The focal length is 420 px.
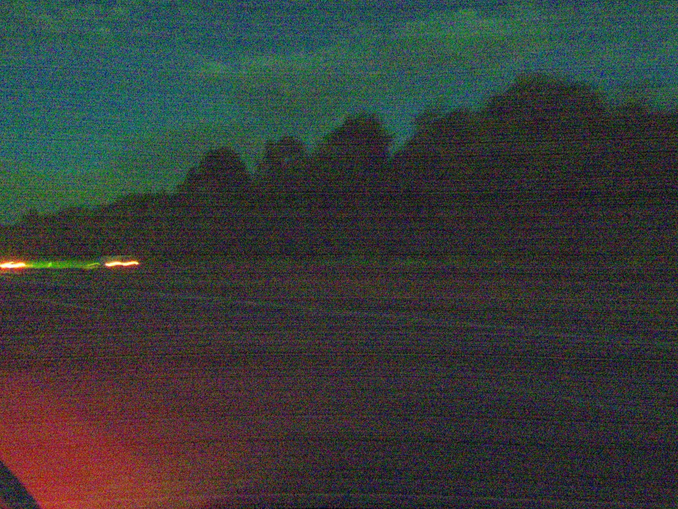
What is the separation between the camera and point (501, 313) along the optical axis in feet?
31.1

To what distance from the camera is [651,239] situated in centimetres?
2596

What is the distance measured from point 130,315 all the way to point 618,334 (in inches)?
436

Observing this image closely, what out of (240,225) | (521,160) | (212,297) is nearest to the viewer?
(212,297)

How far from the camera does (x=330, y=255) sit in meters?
41.9

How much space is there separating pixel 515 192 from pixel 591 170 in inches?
284

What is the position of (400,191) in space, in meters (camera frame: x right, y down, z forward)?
(5.10, -5.04, 35.26)

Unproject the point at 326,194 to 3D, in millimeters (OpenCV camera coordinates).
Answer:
(-1221, -5603, 40331)

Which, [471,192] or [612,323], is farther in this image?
[471,192]

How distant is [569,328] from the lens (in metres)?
8.12

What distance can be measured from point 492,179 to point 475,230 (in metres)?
4.03

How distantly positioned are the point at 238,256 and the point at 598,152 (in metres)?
38.4

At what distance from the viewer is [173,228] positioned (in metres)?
56.8

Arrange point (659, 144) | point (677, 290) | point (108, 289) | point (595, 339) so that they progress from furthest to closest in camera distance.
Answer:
point (659, 144) → point (108, 289) → point (677, 290) → point (595, 339)

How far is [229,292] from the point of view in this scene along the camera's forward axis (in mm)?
16043

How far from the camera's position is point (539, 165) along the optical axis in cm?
2873

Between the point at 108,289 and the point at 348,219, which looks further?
the point at 348,219

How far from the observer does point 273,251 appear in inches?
2059

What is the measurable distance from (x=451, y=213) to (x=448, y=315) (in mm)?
23224

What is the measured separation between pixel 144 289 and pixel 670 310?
1974cm

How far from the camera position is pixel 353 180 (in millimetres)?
39657

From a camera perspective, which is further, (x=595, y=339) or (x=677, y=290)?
(x=677, y=290)

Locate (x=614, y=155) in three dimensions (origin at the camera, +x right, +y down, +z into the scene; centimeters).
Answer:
(1845, -645, 2893)
